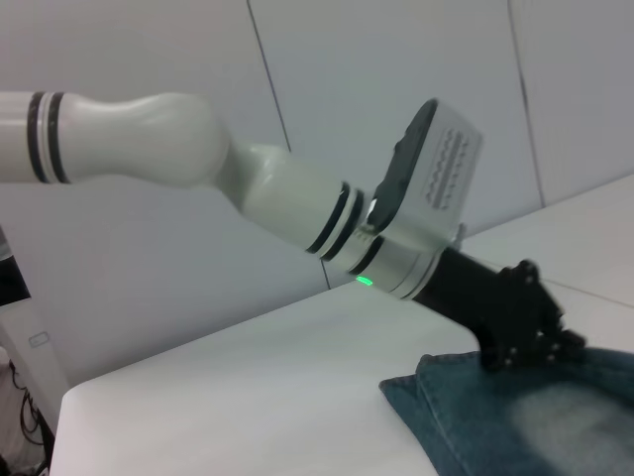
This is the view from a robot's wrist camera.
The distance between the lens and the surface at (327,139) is 0.832 m.
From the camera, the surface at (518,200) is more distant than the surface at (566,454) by 0.534 m.
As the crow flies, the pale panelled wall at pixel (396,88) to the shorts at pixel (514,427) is 0.523 m.
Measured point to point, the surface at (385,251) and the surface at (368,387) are 0.197 m apart.
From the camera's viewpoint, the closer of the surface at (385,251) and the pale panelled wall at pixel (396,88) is the surface at (385,251).
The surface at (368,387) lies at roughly 0.592 m from the camera.
